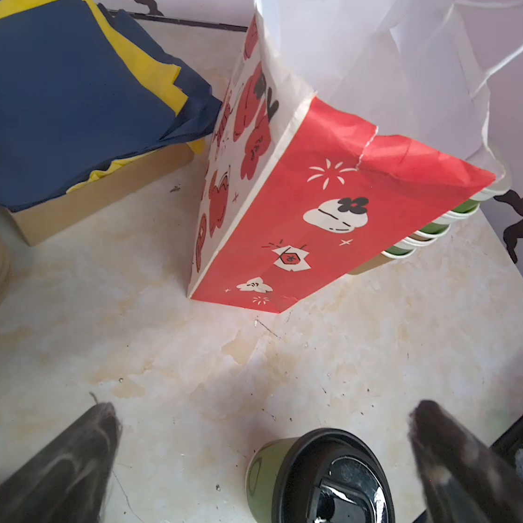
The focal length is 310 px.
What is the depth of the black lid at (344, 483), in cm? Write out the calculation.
True span ~ 7.4 cm
Edge pixels: (280, 483), (387, 483)
Span in pixels = 387 - 280 = 107 px
Depth = focal length * true span / span in pixels = 310 * 7.4 / 107 = 21.4 cm
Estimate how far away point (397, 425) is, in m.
0.366
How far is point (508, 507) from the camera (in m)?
0.061
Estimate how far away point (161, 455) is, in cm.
27.5
